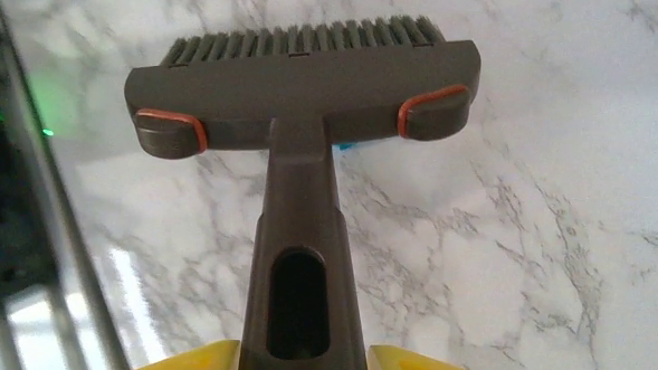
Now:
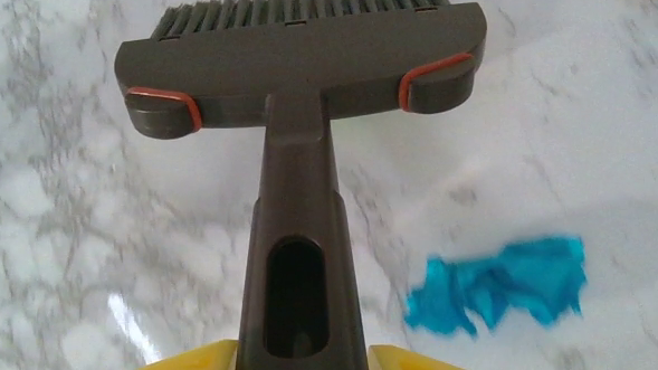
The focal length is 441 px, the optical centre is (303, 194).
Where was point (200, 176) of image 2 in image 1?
[415, 172]
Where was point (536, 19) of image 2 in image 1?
out of view
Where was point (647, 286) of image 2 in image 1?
out of view
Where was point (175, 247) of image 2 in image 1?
[386, 233]
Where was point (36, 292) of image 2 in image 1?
[243, 248]
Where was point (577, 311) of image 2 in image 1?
out of view
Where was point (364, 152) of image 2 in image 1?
[569, 183]
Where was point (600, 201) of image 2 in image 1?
out of view
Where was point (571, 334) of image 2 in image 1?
out of view
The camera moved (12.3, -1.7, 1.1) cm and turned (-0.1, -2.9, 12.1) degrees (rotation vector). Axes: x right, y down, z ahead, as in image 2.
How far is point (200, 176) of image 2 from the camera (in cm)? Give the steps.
Match in image 1: (415, 172)
Lens distortion: small
Corrected for the turn = (415, 172) rotated by (0.1, 2.9, -12.1) degrees = (432, 145)
Shift in x = 432 - 200 = 232 px
Pixels from centre = 432 - 303 = 129 px
Depth = (focal length · move right - pixels from centre · move ahead) / shift = (441 · 12.3 - 129 · 1.1) / 232 = (5424.3 - 141.9) / 232 = 5282.4 / 232 = 22.8 cm
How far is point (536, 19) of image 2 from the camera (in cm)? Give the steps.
Match in image 1: out of view, so can't triangulate
Depth by eye ≈ 22.9 cm
